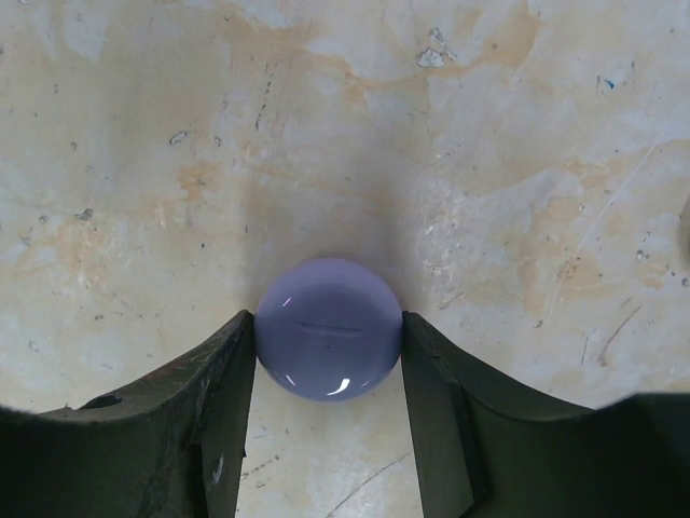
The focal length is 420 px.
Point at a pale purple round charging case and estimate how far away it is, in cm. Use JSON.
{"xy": [329, 317], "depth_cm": 12.7}
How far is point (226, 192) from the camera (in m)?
0.14
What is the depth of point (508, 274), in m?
0.15
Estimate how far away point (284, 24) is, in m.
0.13
